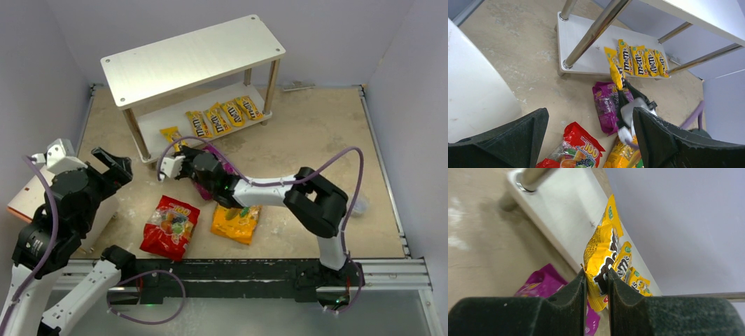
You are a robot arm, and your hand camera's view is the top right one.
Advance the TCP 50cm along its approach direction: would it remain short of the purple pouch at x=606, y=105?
no
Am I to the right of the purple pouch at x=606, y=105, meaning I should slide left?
no
